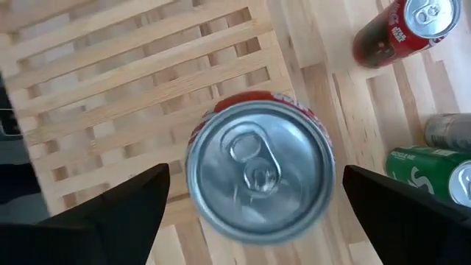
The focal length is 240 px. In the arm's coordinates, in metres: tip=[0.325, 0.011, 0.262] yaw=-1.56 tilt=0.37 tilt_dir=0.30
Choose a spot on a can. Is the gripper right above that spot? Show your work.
Can: at (257, 169)
Where the gripper would land: (263, 172)
Error right in the picture ≈ -0.002 m
Error up in the picture ≈ 0.005 m
Picture right, in the arm's axes = (cos(yaw), sin(yaw)) = (cos(-1.56), sin(-1.56)) = (0.011, -1.000)
Picture up, in the arm's axes = (-sin(yaw), cos(yaw)) = (1.000, 0.011)
Move = error right × picture right + error up × picture up = -0.002 × (0.011, -1.000) + 0.005 × (1.000, 0.011) = (0.005, 0.002) m
New position = tip + move = (0.325, 0.011) + (0.005, 0.002) = (0.330, 0.013) m
Length of the move = √(0.005² + 0.002²) = 0.005 m
Lined up (within 0.02 m)? 0.005 < 0.02, so yes
